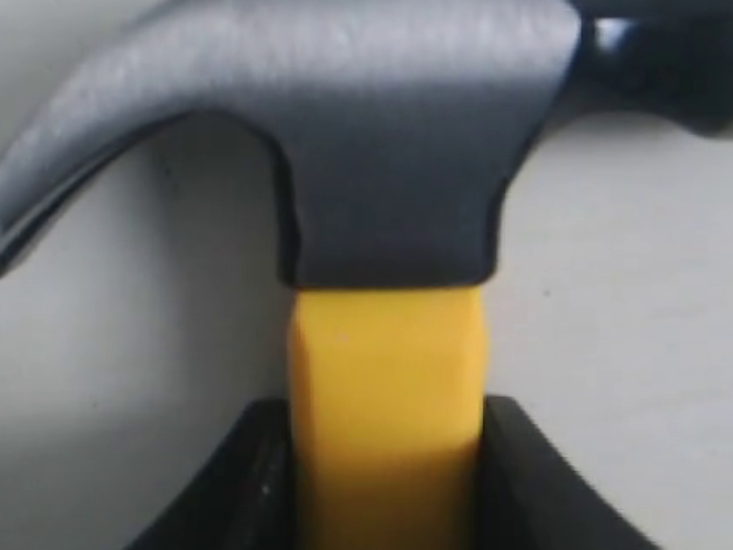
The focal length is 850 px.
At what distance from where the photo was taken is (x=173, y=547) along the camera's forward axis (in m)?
0.08

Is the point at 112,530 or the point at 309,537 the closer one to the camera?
the point at 309,537

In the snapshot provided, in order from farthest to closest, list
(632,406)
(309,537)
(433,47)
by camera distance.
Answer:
1. (632,406)
2. (309,537)
3. (433,47)

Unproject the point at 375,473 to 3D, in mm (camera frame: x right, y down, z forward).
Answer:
(1, 23, 99)

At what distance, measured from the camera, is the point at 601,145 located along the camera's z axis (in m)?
0.12

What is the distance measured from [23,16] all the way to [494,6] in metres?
0.07

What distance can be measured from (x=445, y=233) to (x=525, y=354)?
39 mm

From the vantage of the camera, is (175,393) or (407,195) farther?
(175,393)

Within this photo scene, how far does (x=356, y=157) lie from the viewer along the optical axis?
0.09 metres

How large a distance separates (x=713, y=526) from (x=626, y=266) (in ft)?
0.14

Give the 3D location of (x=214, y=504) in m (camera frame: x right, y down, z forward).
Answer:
(-0.015, 0.023, 0.088)

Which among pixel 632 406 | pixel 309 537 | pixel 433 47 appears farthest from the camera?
pixel 632 406

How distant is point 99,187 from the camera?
12.1 cm

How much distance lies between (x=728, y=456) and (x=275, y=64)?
0.294 ft

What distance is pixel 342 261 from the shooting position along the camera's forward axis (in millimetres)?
94

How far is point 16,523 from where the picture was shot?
135 millimetres

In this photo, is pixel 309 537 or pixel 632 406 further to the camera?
pixel 632 406

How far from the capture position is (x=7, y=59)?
0.382 ft

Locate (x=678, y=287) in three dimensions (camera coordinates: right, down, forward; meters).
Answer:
(0.044, 0.002, 0.121)

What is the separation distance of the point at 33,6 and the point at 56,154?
0.04 m

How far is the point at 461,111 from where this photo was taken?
0.279 ft

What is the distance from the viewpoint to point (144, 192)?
0.12m
